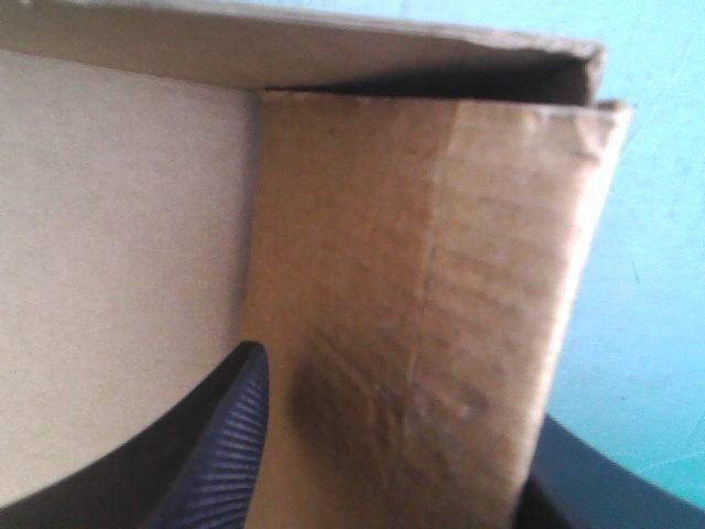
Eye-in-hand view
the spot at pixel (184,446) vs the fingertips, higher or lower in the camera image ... lower
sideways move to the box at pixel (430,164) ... right 11 millimetres
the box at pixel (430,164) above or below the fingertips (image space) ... above
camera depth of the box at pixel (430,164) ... 82 millimetres
